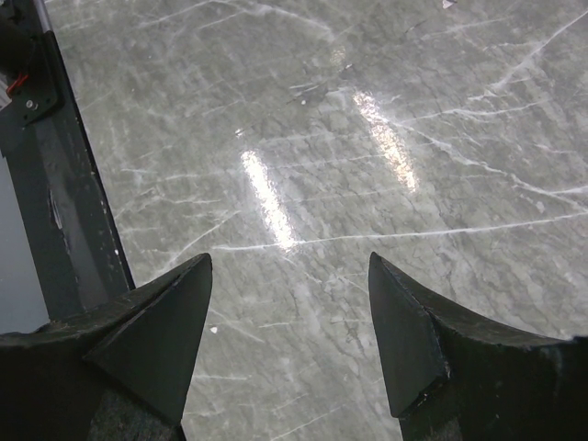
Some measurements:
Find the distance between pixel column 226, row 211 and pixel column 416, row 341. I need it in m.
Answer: 0.308 meters.
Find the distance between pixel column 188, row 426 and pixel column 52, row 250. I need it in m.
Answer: 0.262 meters.
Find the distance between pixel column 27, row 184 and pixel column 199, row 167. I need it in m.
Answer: 0.250 meters.
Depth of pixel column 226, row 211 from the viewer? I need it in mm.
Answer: 373 millimeters.
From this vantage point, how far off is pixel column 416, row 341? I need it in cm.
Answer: 8.5 centimeters.
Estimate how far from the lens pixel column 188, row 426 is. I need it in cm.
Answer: 35.7 centimeters.
